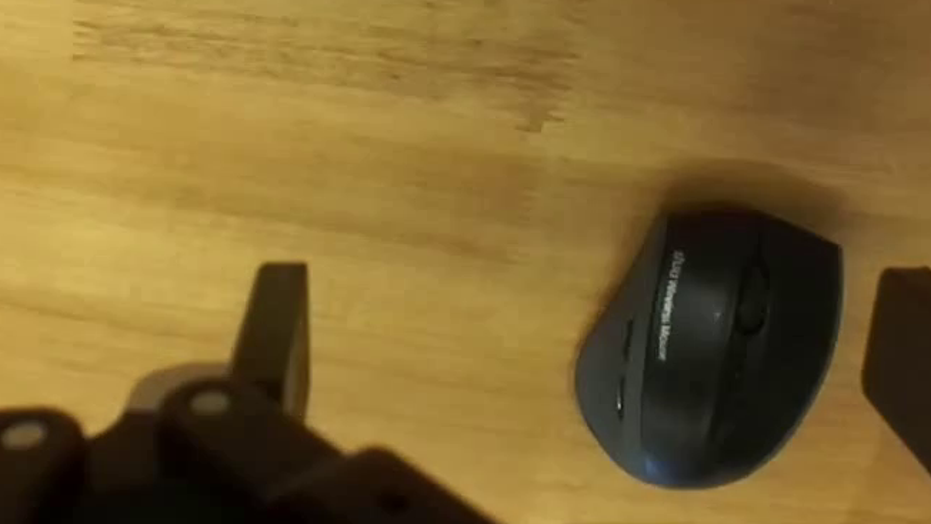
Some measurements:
Q1. What's the minimum gripper opening that fits around the mouse, in centimetres? A rough figure will do. Say it as you would aloud.
A1. Seven centimetres

